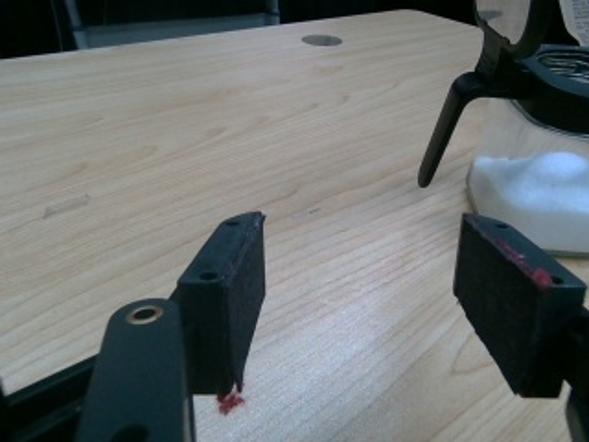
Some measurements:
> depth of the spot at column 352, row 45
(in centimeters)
46.8 centimeters, roughly.
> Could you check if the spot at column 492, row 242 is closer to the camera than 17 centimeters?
yep
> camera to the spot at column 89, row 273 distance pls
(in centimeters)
Depth: 18.2 centimeters.
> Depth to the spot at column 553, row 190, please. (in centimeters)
About 17.2 centimeters from the camera.
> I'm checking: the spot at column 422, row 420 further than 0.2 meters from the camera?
nope
